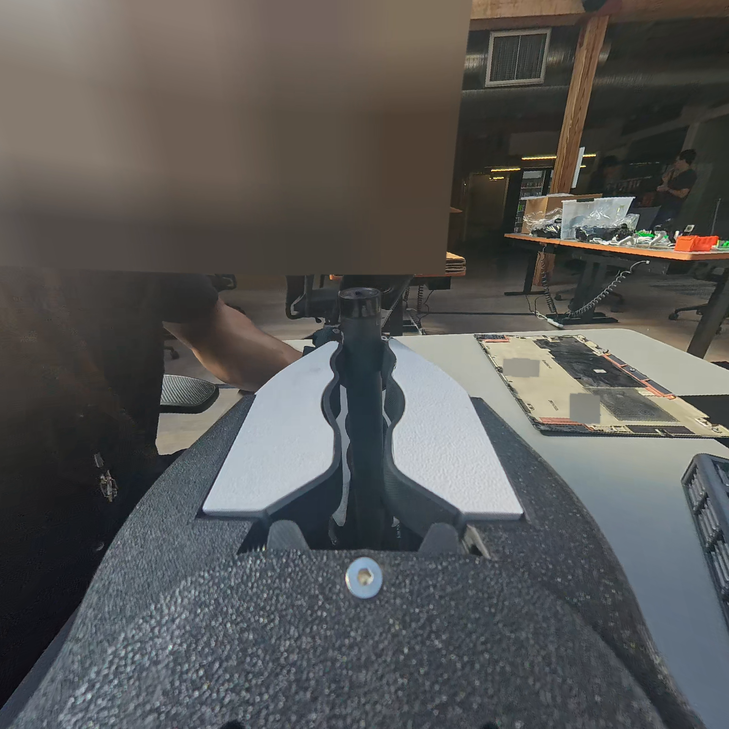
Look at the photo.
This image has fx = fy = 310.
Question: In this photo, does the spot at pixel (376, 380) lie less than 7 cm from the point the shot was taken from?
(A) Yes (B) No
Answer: (B) No

